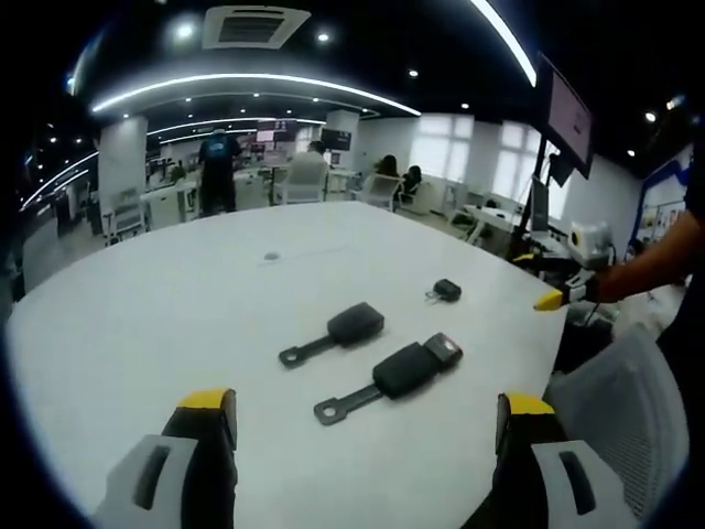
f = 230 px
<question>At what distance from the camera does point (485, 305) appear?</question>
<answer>The camera is 0.46 m from point (485, 305).</answer>
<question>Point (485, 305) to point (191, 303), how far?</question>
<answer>~0.58 m</answer>
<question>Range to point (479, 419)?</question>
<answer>0.22 m or so.</answer>
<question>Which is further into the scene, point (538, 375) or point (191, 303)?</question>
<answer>Point (191, 303) is more distant.</answer>
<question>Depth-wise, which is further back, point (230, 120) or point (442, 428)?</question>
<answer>Probably point (230, 120).</answer>
